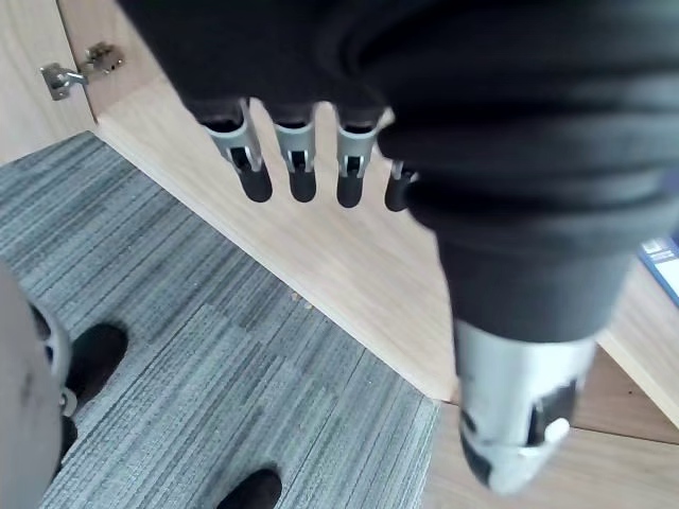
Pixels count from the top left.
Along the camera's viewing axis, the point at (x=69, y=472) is 421 mm out.
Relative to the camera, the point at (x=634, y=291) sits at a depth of 310 mm.
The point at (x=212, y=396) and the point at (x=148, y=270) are 227 mm apart.
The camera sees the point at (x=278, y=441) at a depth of 548 mm.
